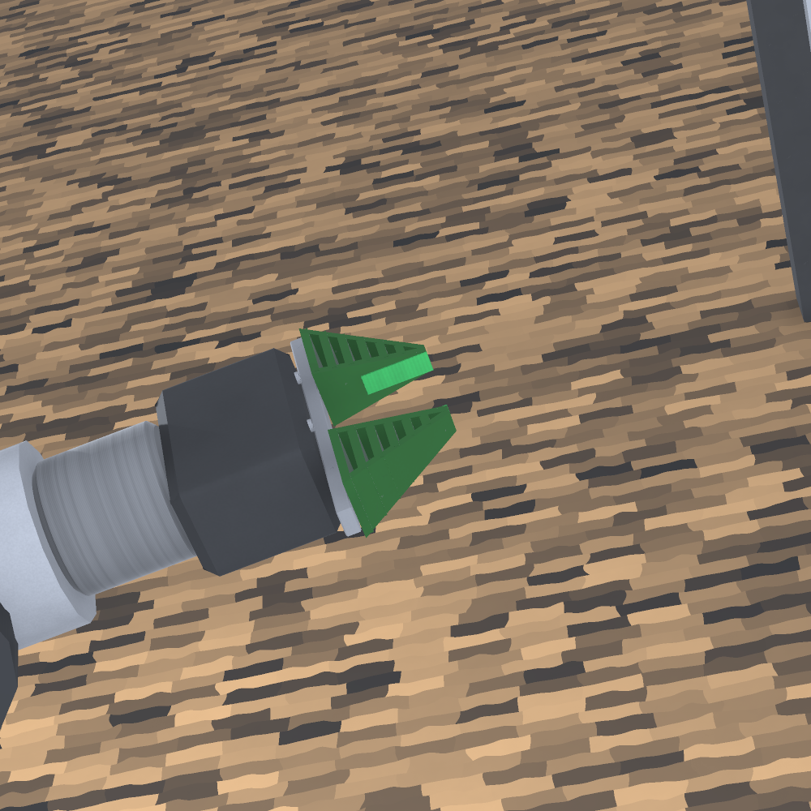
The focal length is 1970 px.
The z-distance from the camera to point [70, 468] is 0.75 m.
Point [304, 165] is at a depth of 3.40 m.
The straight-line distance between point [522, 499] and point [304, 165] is 1.12 m.
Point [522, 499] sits 2.47 m from the camera.
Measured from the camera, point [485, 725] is 2.16 m away.
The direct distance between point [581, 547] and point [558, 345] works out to 0.45 m.
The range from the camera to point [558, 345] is 2.74 m.
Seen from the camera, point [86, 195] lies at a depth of 3.53 m.
